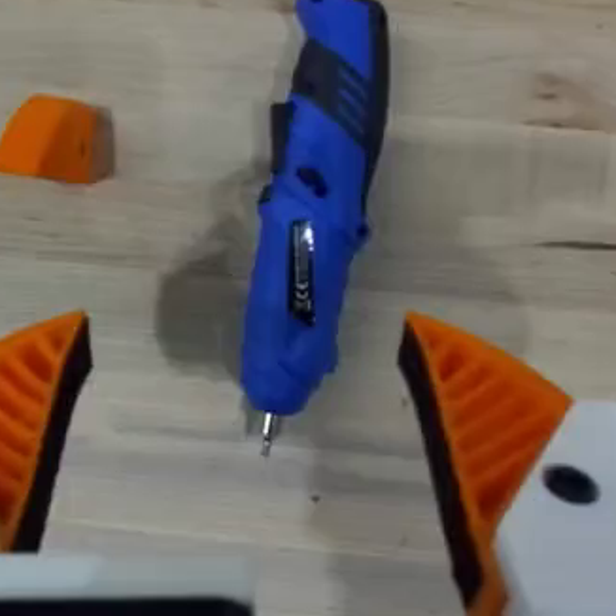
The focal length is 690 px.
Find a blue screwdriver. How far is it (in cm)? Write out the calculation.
Pixel: (327, 123)
Endpoints: (259, 216), (368, 232)
Apparent size = √((368 - 259)² + (232 - 216)²) = 110 px
Real size ≈ 5.4 cm
Distance from the camera = focal length · real size / apparent size = 690 · 5.4 / 110 = 33.9 cm
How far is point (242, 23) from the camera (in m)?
0.36
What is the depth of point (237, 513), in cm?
38.6
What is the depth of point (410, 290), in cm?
36.8
